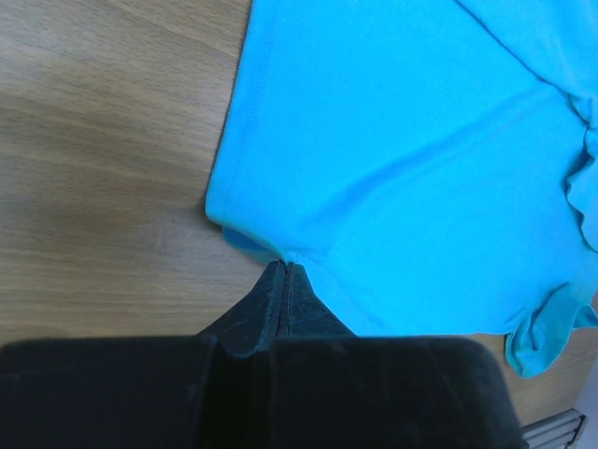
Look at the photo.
What's the depth of the spot at pixel [198, 191] in this frame? Round it.
Roughly 7 inches from the viewpoint.
What's the depth to the spot at pixel [431, 429]? Round it.
Somewhere near 1 inch.
What's the z-distance of the spot at pixel [222, 246] from the camera? Round it.
8 inches or so.
Next, the distance between the spot at pixel [431, 429] and the spot at pixel [340, 266]. Round it.
Approximately 9 inches.
Distance of the spot at pixel [124, 125] from camera < 8.9 inches? True or false?
True
The spot at pixel [340, 266] is how far from the camera? Round it.
Close to 10 inches.
In terms of depth, which comes first from the camera: the spot at pixel [578, 155] or the spot at pixel [75, 28]?
Looks like the spot at pixel [75, 28].
